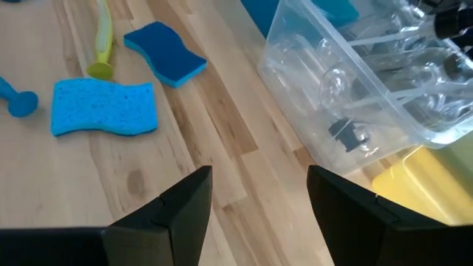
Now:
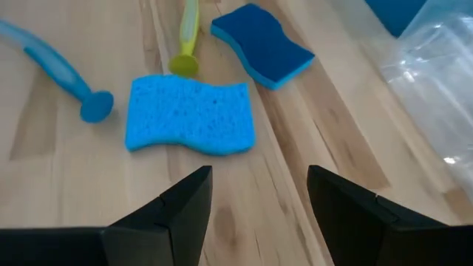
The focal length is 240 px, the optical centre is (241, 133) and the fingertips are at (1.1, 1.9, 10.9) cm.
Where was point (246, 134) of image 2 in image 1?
[151, 119]
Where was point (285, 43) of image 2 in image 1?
[184, 52]
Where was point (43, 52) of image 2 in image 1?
out of view
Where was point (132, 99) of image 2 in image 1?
[55, 97]
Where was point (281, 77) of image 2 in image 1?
[181, 78]
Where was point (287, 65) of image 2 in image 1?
[185, 68]
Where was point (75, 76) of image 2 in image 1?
[1, 81]
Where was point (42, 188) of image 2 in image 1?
out of view
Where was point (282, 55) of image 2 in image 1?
[182, 61]
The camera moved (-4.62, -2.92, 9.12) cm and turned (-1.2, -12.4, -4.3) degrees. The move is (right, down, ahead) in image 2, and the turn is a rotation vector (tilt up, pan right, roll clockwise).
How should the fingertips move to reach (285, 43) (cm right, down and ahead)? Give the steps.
In image 1: (184, 52)
Lens distortion: small
Without the rotation = (184, 52) rotated by (1.2, 12.4, 4.3) degrees = (243, 46)
Disparity in x = 243 - 285 = -42 px
Pixels from centre = 243 - 241 = 2 px
Depth = (focal length · move right - pixels from centre · move ahead) / disparity = (240 · (-4.62) - 2 · 9.12) / (-42) = (-1108.8 - 18.24) / (-42) = -1127.04 / (-42) = 26.8 cm
Right of the camera = (x - centre x) · depth / focal length = (285 - 241) · 26.8 / 240 = 4.9 cm
Down from the camera = (y - centre y) · depth / focal length = (43 - 133) · 26.8 / 240 = -10.1 cm
From the fingertips = (right, down, depth) - fingertips = (4.9, -10.1, 26.8) - (1.1, 1.9, 10.9) = (3.8, -12.0, 15.9) cm
Between the fingers? no
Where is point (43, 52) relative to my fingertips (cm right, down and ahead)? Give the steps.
In image 1: out of view, so can't triangulate
Depth by eye ≈ 20.4 cm
Right of the camera ≈ -17.1 cm
Down from the camera ≈ -7.0 cm
From the fingertips = (right, down, depth) - fingertips = (-17.1, -7.0, 20.4) - (1.1, 1.9, 10.9) = (-18.2, -8.9, 9.5) cm
Between the fingers? no
